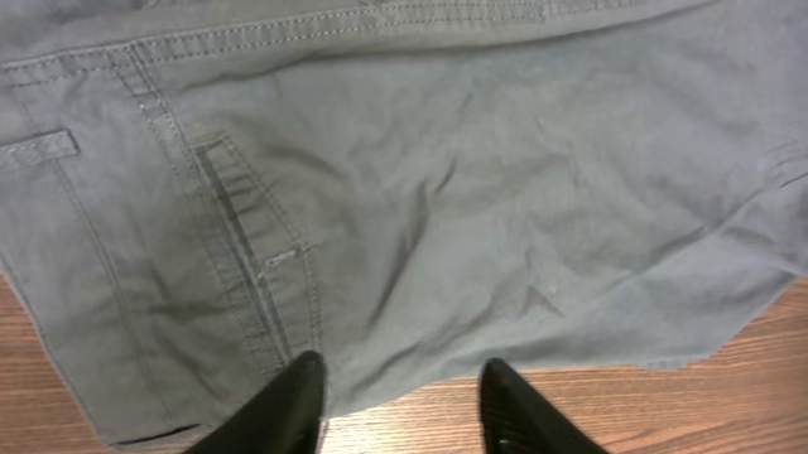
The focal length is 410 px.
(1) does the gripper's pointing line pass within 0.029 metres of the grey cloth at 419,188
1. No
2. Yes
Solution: 2.
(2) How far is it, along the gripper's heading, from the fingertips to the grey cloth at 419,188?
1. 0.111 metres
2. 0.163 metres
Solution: 2.
